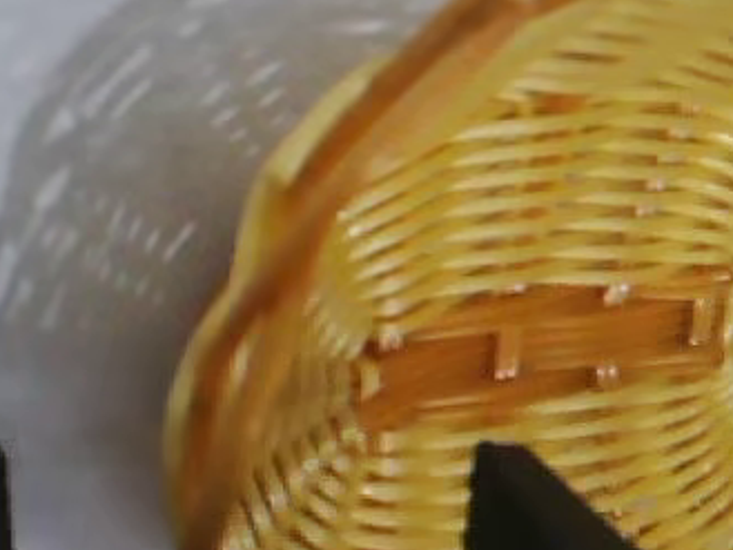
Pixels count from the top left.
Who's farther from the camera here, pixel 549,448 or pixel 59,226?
Pixel 549,448.
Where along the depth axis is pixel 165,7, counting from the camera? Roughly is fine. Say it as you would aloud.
One hundred nineteen millimetres.
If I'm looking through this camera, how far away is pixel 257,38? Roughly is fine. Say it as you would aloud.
One hundred twenty-seven millimetres.
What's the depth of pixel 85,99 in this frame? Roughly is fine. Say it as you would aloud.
One hundred fifteen millimetres.
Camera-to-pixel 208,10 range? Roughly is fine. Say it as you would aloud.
One hundred twenty-two millimetres.
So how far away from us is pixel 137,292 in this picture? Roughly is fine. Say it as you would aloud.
One hundred twenty-three millimetres.
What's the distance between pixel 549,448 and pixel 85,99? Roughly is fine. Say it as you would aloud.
Seventy-six millimetres.
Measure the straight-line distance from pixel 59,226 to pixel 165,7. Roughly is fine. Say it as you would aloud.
Twenty-five millimetres.
